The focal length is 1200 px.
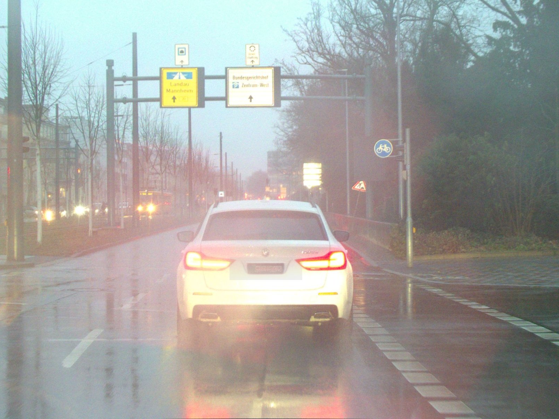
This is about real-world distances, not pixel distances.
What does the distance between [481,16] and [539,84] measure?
25.5 feet

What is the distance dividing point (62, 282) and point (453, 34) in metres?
20.4

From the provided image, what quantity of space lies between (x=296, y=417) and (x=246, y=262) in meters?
1.52

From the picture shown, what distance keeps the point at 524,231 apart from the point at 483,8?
16658mm

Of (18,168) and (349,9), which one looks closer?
(18,168)

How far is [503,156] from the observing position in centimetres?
3507

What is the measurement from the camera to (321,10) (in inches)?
1984

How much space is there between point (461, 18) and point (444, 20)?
4618 mm

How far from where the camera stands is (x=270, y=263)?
11.4m

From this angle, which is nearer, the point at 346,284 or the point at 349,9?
the point at 346,284

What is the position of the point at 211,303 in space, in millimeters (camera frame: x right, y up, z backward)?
(-645, -887, -11344)

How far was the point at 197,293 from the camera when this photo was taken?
36.7ft

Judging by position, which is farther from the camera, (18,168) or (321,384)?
(18,168)

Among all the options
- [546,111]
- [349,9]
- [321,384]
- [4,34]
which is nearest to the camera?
[321,384]

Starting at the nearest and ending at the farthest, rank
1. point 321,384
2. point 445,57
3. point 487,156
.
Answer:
1. point 321,384
2. point 487,156
3. point 445,57

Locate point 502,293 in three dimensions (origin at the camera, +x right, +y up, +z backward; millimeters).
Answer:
(6534, -2432, -35192)

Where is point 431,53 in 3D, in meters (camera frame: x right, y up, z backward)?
(5.34, 5.45, -42.15)

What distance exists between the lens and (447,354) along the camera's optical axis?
11.4m

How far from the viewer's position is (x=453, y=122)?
40.3 meters

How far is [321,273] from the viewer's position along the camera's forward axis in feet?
37.5

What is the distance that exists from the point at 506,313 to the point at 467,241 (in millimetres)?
3342

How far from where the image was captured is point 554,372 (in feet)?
145

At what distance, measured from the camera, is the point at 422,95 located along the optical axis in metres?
40.9
